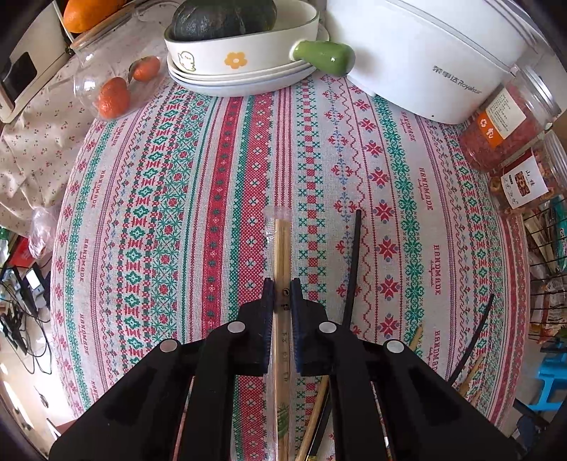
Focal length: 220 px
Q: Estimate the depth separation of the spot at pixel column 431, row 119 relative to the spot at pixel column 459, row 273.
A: ~0.027 m
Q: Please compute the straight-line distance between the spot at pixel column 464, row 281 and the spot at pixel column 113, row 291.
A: ~0.302 m
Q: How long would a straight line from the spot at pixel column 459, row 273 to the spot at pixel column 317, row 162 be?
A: ~0.158 m
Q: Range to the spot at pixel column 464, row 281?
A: ~0.141 m
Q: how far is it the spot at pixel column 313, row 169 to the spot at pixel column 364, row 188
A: ~0.042 m
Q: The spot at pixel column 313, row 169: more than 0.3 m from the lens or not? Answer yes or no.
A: no
